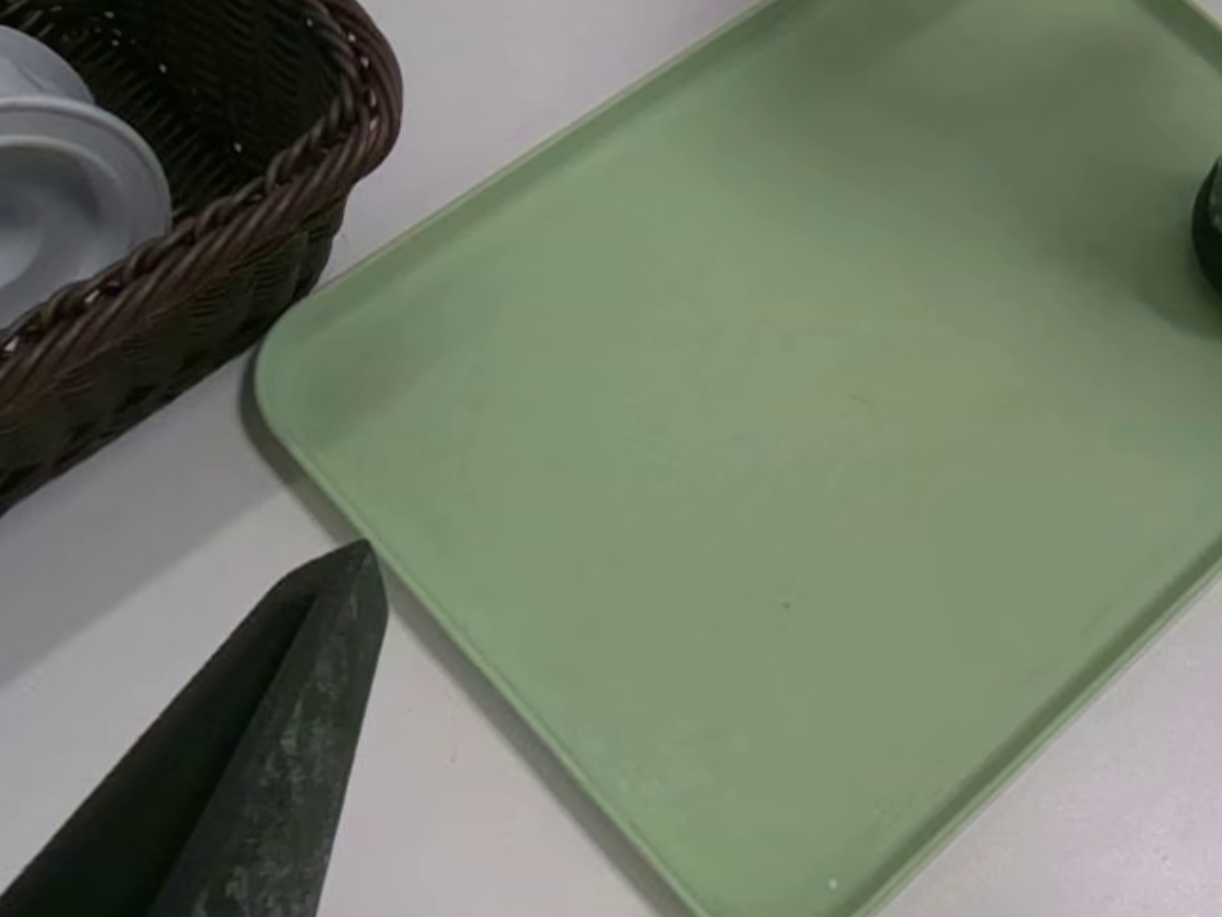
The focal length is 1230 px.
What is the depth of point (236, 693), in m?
0.10
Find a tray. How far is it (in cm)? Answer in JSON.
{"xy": [799, 428], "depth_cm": 41.5}
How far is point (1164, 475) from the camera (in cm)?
42.1
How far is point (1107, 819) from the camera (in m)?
0.38
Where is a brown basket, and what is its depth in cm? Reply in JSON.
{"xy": [219, 38], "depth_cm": 38.0}
